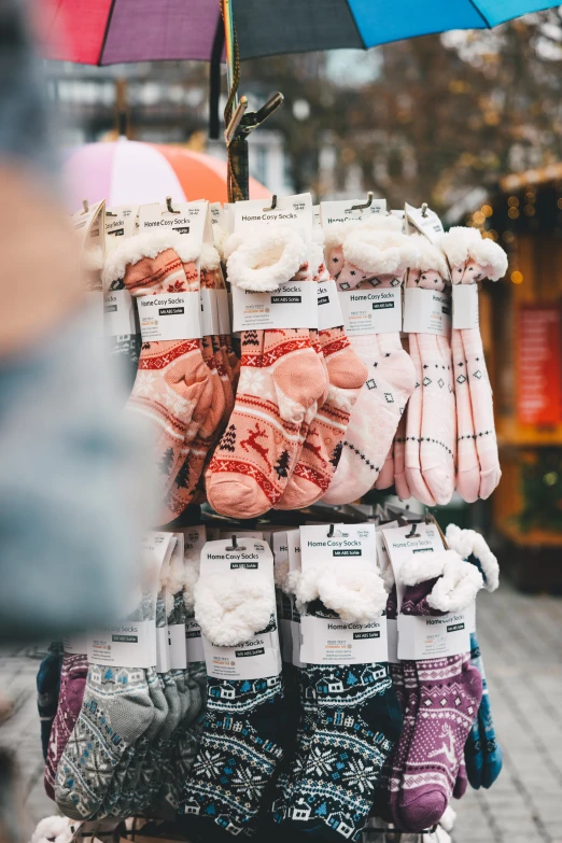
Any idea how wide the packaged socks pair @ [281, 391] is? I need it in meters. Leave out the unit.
0.13
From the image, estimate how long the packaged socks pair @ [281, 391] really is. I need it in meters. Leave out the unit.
0.30
